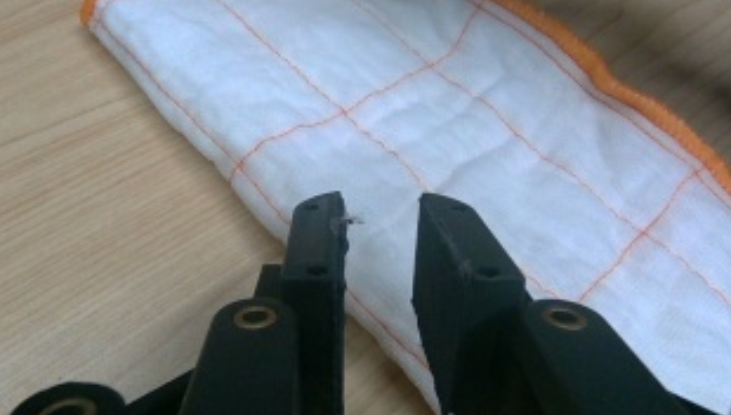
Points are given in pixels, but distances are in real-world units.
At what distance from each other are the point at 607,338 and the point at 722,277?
125mm

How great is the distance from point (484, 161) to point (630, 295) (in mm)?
62

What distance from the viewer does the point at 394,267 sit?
15.3cm

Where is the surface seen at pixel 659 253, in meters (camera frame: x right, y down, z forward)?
(0.091, 0.015, 0.165)

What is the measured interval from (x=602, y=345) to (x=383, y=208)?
103 mm

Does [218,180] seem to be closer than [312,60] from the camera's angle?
Yes

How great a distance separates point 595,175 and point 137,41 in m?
0.167

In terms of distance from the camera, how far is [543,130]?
0.194 meters

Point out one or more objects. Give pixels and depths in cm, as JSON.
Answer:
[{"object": "flat cloth", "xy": [446, 90], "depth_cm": 19.9}]

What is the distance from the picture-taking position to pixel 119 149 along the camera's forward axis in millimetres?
166

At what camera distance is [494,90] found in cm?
20.2

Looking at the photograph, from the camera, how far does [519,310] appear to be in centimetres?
7.5

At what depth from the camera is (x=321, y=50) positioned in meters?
0.198

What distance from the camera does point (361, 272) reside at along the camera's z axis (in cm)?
15.1

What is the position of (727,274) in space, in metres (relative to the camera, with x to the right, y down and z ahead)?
(0.113, 0.021, 0.166)

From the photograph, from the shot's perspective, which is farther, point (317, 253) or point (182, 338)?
point (182, 338)

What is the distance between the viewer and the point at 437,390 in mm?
87

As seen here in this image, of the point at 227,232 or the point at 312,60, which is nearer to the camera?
the point at 227,232
